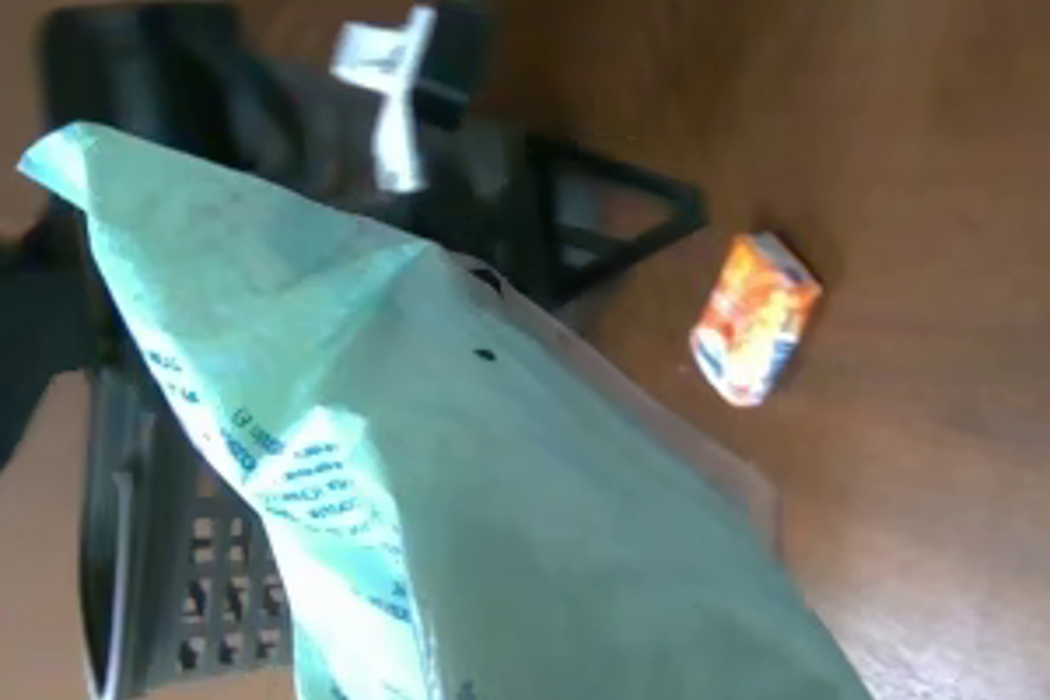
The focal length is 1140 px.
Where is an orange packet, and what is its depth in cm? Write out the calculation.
Pixel: (750, 327)
Endpoints: (720, 390), (784, 250)
Apparent size = sqrt((784 - 720)^2 + (390 - 250)^2) = 154 px
Real size: about 7.9 cm
Distance = focal length * real size / apparent size = 1140 * 7.9 / 154 = 58.5 cm
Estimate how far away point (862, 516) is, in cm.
51.6
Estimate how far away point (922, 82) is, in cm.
50.2
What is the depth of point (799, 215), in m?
0.571
